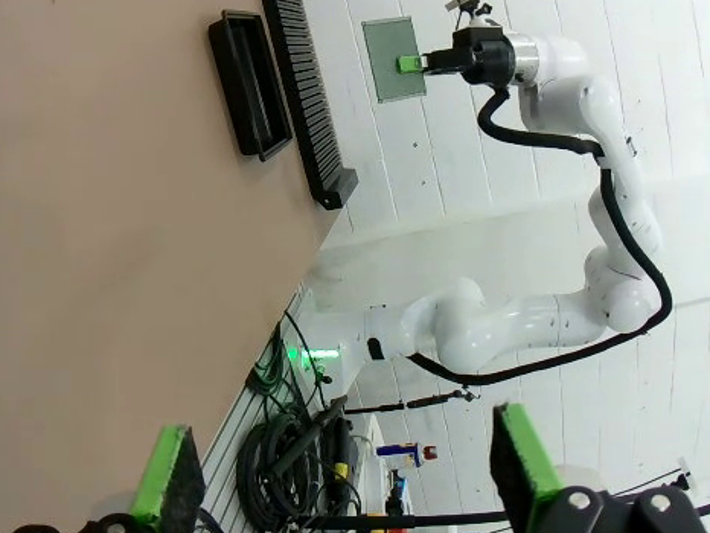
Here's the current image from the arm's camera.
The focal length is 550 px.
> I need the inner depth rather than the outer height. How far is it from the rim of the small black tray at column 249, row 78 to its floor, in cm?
~2.0 cm
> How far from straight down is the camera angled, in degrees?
~77 deg
